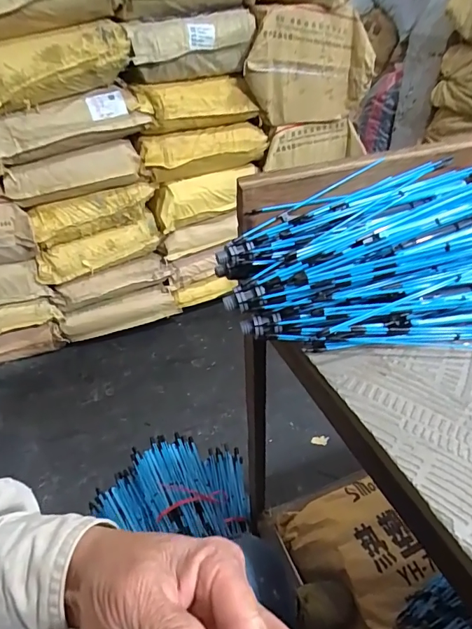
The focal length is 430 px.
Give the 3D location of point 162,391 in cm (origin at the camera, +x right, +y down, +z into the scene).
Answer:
(-23.0, 24.2, 133.1)

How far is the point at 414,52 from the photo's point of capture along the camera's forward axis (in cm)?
220.9

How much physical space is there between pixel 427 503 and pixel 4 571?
26.1 centimetres

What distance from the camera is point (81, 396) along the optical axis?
1.328 m

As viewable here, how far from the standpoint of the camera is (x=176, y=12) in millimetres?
1357

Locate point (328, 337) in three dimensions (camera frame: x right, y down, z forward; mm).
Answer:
(86, 22, 400)

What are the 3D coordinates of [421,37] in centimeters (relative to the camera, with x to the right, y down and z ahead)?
(91.2, -136.1, 215.9)

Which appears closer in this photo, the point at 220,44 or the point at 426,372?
the point at 426,372

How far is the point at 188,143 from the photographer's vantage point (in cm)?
136.1

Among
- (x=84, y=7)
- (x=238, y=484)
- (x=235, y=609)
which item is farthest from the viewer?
(x=84, y=7)

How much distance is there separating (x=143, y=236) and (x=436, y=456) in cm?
126.9

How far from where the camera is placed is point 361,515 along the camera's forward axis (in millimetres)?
839

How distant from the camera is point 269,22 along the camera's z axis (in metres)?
1.274

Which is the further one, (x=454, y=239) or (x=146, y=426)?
(x=146, y=426)

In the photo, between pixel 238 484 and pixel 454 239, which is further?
pixel 238 484

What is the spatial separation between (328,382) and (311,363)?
0.030 m

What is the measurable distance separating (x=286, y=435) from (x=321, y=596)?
19.27 inches

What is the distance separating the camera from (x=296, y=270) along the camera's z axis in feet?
1.269

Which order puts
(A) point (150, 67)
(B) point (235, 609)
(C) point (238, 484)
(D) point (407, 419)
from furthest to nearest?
(A) point (150, 67) → (C) point (238, 484) → (D) point (407, 419) → (B) point (235, 609)

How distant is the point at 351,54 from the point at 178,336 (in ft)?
3.579

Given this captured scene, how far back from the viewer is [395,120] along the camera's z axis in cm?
244.1

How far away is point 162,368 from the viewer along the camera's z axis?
1427 millimetres

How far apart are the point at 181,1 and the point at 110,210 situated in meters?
0.641
